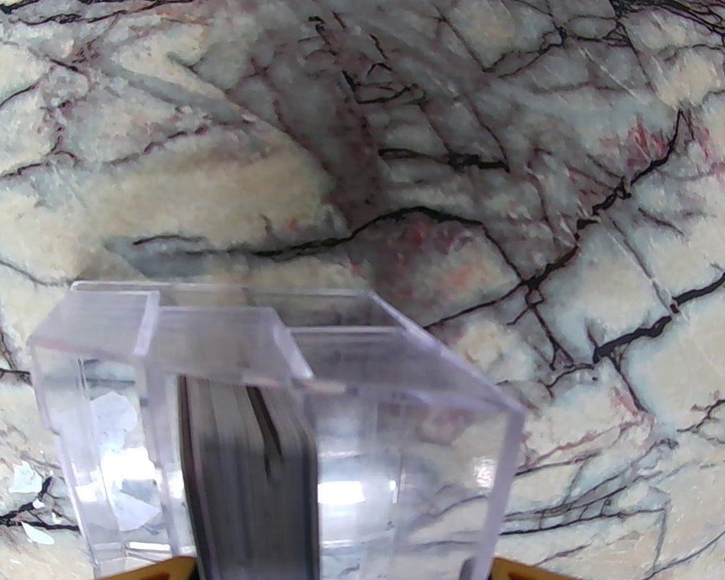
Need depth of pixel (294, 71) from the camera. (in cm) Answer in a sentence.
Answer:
Pixel (294, 71) is at a depth of 12.9 cm.
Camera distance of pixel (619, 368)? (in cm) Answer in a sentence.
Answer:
Pixel (619, 368) has a depth from the camera of 15.8 cm.
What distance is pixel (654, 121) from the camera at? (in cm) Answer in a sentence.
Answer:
From the lens, pixel (654, 121) is about 14.0 cm away.
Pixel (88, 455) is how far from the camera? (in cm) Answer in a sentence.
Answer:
The scene depth at pixel (88, 455) is 14.7 cm.
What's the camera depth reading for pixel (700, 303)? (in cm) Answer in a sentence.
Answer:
In this image, the depth of pixel (700, 303) is roughly 15.6 cm.
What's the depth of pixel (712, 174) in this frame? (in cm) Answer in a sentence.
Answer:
Pixel (712, 174) sits 14.6 cm from the camera.
